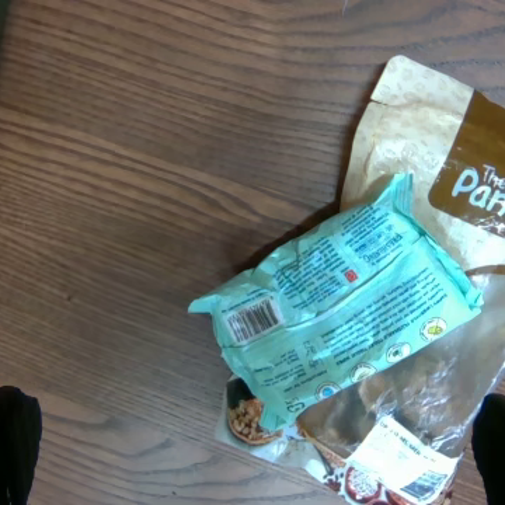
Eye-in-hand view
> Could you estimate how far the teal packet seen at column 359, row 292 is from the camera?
21.4 cm
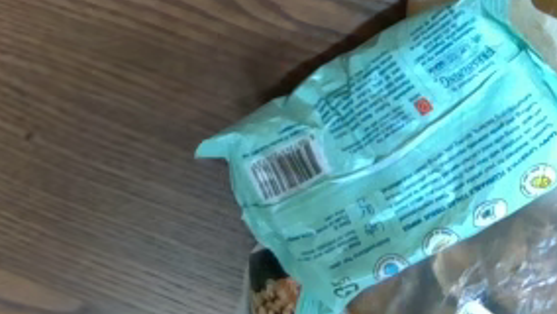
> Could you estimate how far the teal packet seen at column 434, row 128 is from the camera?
21.4 cm
